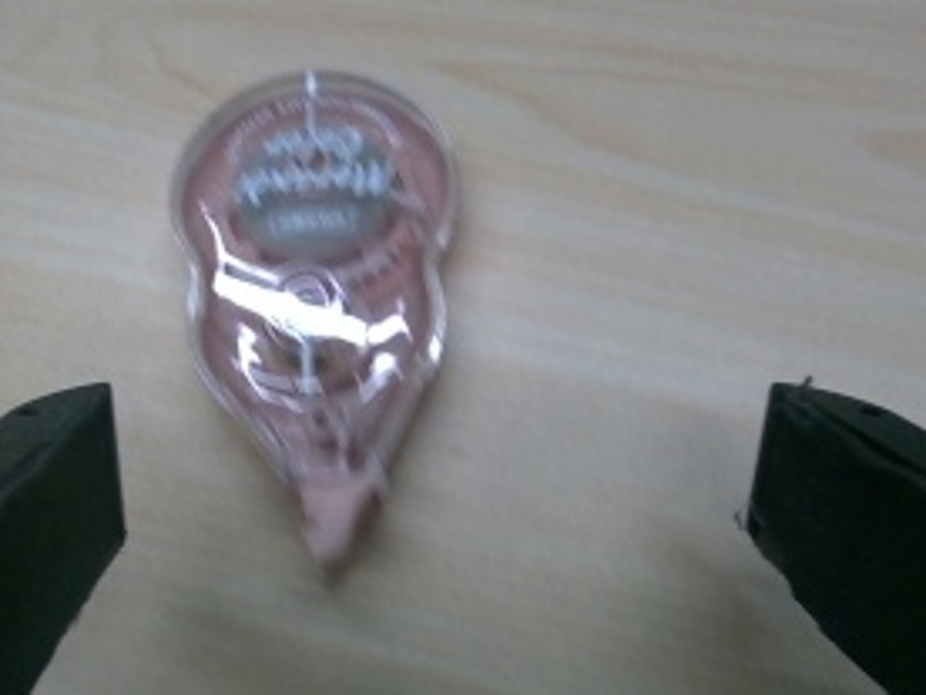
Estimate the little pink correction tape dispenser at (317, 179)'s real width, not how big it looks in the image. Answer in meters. 0.042 meters
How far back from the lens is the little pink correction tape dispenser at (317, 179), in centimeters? 12.4 centimeters
